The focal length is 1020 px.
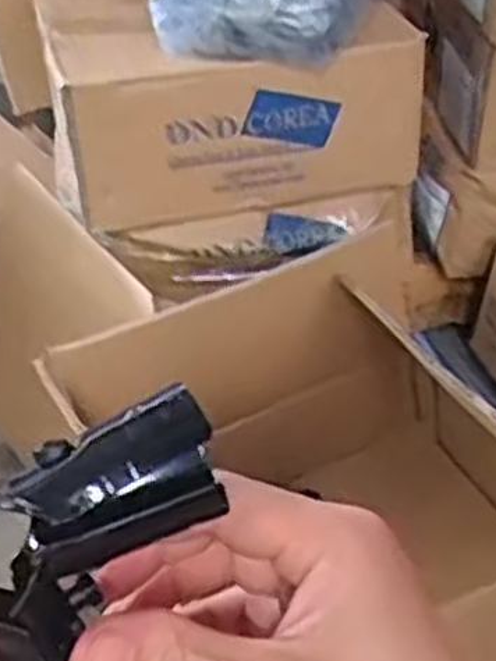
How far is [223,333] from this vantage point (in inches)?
34.44

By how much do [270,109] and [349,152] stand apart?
0.090m

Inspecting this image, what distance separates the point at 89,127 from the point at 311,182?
21.0 cm

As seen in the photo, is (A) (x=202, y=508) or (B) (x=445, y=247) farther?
(B) (x=445, y=247)

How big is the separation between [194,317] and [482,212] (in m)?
0.380

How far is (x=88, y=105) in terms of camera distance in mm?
876

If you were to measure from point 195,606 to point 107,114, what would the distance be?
2.024ft

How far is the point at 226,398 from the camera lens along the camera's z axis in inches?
36.25

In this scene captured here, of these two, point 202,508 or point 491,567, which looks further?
point 491,567

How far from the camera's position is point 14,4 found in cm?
113.7

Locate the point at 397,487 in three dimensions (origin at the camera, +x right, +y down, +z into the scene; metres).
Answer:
(0.148, 0.156, 0.998)

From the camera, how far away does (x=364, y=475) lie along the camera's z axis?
99.3 cm

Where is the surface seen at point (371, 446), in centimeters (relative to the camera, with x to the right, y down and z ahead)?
(11.9, 11.2, 97.8)

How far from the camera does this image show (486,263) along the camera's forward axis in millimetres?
1116

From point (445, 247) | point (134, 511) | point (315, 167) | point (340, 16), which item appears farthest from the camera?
point (445, 247)

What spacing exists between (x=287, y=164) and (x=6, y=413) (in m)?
0.416

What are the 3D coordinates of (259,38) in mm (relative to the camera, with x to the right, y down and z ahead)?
(11, -242, 872)

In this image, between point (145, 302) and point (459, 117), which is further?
point (459, 117)

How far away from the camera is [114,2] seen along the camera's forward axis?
1.096 m

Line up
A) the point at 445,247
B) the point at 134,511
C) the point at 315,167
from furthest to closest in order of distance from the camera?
the point at 445,247 → the point at 315,167 → the point at 134,511

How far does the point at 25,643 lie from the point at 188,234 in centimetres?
73.0

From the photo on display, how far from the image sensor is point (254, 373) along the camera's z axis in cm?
91.3

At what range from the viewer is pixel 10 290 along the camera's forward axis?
110.2 cm
